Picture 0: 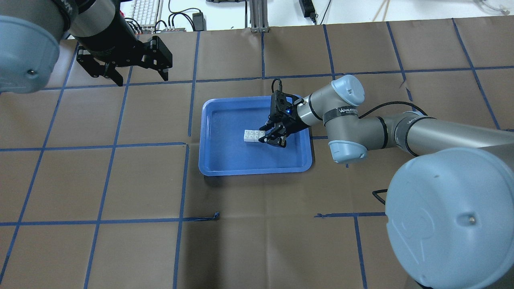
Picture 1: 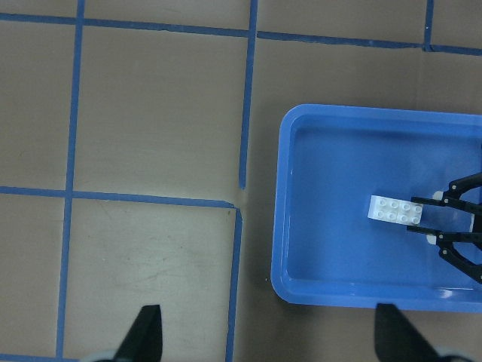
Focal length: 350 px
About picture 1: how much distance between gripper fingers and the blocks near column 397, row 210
0.374 meters.
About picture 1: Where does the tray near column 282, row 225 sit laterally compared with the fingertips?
0.037 meters right.
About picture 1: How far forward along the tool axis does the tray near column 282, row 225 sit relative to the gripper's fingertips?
0.303 meters.
